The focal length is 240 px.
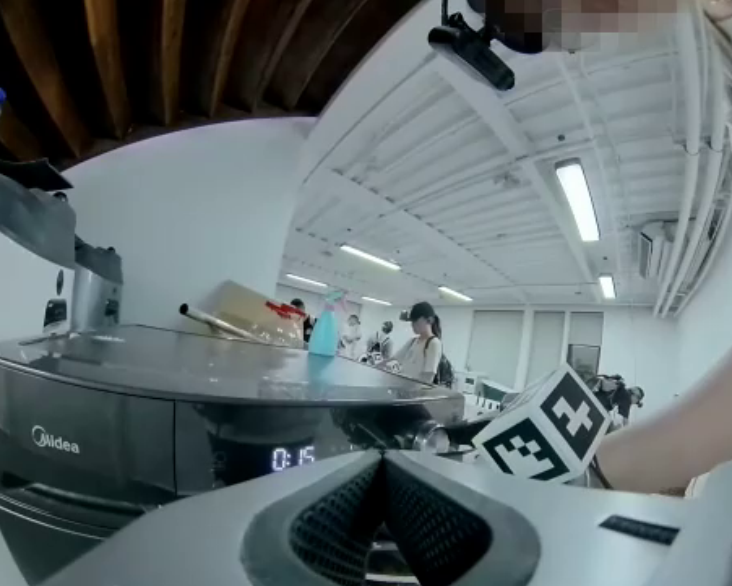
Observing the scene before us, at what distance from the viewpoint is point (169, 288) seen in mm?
1255

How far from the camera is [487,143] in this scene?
1.753m

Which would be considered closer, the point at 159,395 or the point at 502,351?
the point at 159,395

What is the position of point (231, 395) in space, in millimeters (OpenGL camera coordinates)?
(-107, -77, -169)

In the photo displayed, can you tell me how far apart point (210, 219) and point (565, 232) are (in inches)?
126.78

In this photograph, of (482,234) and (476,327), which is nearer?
(482,234)

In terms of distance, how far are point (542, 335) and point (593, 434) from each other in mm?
4918

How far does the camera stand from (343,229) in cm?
391.7

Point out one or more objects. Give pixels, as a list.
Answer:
- washing machine (94, 426)

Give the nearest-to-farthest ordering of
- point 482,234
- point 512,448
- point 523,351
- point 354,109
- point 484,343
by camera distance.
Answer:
1. point 512,448
2. point 354,109
3. point 482,234
4. point 523,351
5. point 484,343

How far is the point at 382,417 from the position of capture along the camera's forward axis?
0.806ft

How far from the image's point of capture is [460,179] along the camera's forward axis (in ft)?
7.461

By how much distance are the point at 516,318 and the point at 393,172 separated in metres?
3.502

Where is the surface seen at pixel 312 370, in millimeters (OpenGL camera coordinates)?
(-87, -122, -372)

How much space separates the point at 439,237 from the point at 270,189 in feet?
8.353

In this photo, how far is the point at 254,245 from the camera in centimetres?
163.6

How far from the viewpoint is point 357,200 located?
2.897m

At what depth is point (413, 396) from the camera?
0.292 metres
